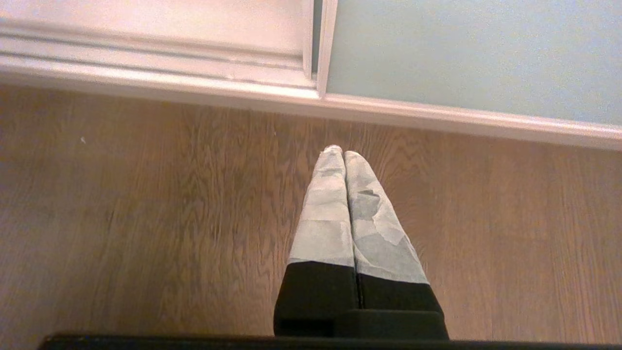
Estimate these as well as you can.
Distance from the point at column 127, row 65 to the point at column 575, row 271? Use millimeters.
Roughly 1065 mm in a straight line.
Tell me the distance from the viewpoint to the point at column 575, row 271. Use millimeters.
About 683 mm.
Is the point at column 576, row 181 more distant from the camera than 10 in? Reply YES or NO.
YES.
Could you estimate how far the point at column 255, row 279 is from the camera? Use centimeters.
Around 64.2 cm.
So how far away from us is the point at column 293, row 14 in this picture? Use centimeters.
Its depth is about 68.3 cm.
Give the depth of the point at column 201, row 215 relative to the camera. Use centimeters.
Roughly 66.3 cm.
